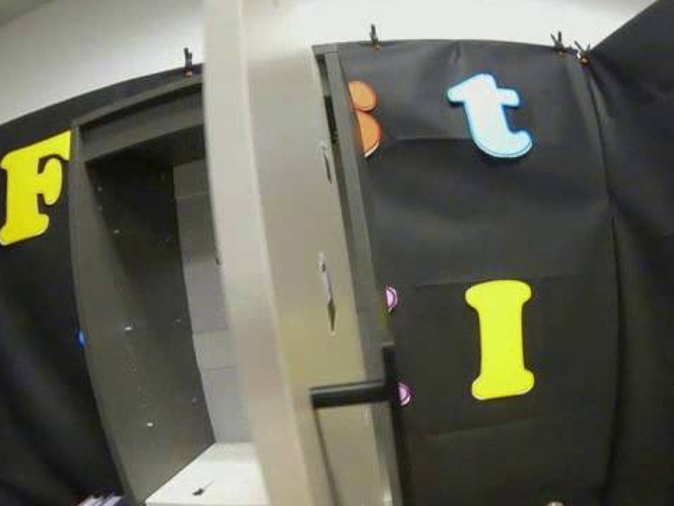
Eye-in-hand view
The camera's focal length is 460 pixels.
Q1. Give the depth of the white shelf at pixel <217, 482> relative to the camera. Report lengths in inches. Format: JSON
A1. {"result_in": 21.6}

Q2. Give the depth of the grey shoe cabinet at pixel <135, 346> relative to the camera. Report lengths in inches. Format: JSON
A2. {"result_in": 23.9}

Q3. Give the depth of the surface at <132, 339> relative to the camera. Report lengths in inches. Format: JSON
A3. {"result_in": 23.8}

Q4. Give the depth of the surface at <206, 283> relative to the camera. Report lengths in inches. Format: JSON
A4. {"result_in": 30.2}

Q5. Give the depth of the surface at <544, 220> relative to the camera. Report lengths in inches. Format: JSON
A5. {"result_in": 37.6}

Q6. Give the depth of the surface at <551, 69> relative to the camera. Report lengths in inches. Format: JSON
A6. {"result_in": 40.1}

